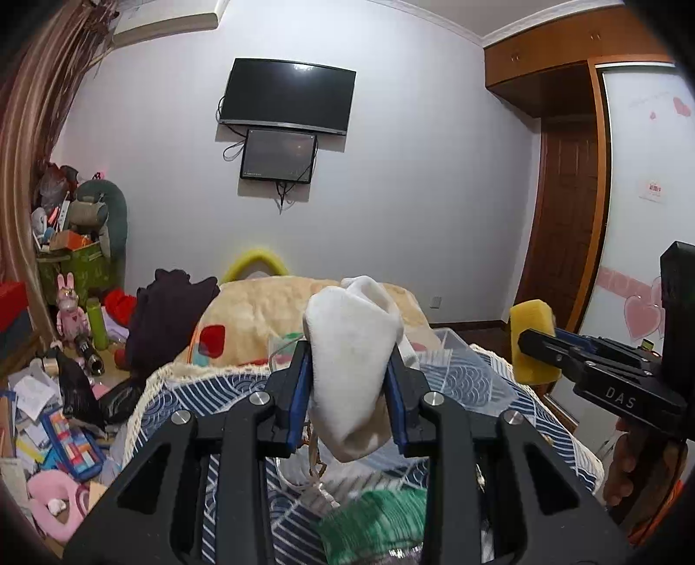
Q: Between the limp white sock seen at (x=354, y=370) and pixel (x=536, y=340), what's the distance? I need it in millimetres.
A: 136mm
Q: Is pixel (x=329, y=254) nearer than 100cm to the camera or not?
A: no
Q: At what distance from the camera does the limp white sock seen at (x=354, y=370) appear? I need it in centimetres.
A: 9.7cm
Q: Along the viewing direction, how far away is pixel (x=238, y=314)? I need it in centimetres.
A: 67.3cm
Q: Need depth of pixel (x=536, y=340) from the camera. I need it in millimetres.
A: 147mm
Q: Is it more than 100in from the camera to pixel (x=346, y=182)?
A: no
